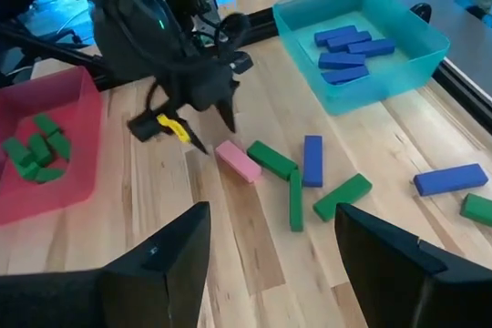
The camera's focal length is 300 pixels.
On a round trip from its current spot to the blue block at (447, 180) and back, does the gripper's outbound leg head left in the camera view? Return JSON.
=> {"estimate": "no"}
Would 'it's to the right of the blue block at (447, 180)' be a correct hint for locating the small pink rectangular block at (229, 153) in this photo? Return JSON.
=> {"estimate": "no"}
